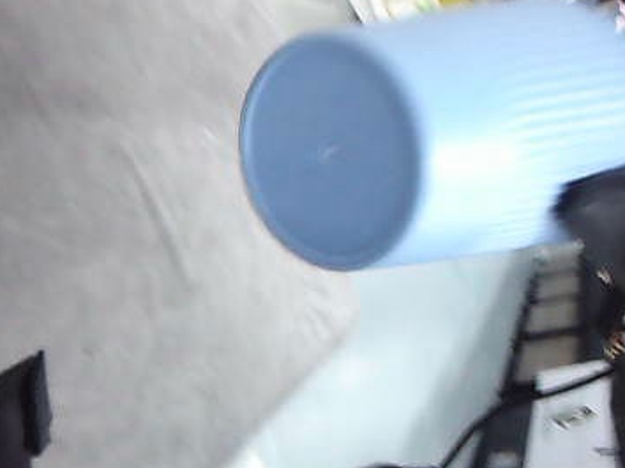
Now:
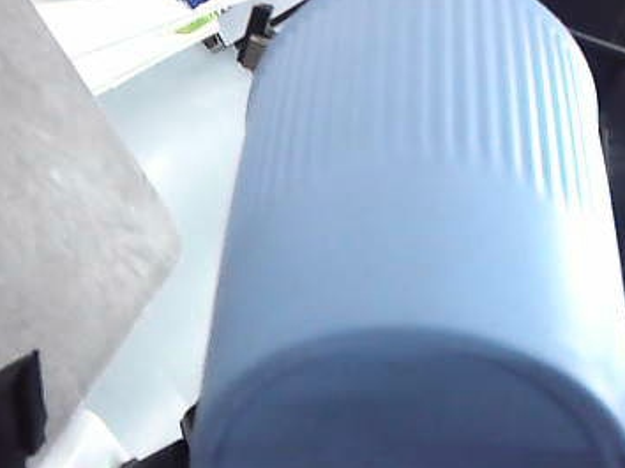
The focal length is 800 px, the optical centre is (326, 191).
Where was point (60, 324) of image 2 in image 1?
[250, 361]
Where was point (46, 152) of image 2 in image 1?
hidden
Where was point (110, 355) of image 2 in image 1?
[281, 405]
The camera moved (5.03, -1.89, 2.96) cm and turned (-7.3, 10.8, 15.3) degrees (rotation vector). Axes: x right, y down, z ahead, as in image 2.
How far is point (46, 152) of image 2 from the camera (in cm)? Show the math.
Match in image 1: hidden, so can't triangulate
Estimated depth ≈ 76.6 cm
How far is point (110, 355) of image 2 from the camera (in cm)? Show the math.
Match in image 1: (281, 405)
Lens distortion: small
With the camera's turn undone = (281, 405) rotated by (7.3, -10.8, -15.3) degrees = (176, 327)
Parallax in x = 176 - 110 = 66 px
Pixels from centre = 176 - 326 = -150 px
Depth = (focal length · move right - pixels from centre · move ahead) / parallax = (800 · 5.03 - (-150) · 2.96) / 66 = (4024 - (-444)) / 66 = 4468 / 66 = 67.7 cm
